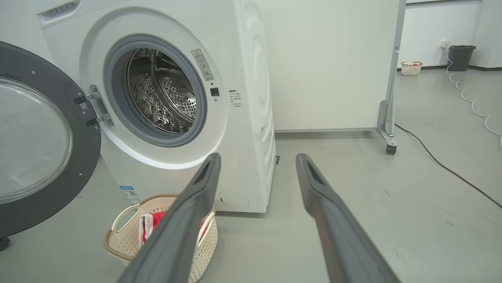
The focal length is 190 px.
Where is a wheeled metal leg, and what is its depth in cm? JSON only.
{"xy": [382, 113], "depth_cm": 98.8}
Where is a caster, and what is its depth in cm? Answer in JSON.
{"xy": [391, 148], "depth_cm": 90.3}
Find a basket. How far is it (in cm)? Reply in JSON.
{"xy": [120, 243], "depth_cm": 52.1}
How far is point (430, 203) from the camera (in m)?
0.641
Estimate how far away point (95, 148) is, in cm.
55.6
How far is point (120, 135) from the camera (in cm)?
61.9
